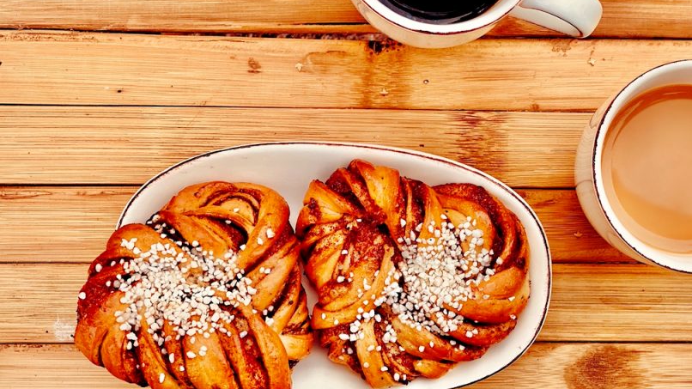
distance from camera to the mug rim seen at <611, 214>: 17.6 inches
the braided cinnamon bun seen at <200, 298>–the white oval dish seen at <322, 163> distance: 3.2 inches
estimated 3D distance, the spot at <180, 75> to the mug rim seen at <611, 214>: 8.4 inches
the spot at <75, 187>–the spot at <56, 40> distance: 2.8 inches
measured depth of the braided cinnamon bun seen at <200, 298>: 18.1 inches
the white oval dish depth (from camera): 19.5 inches
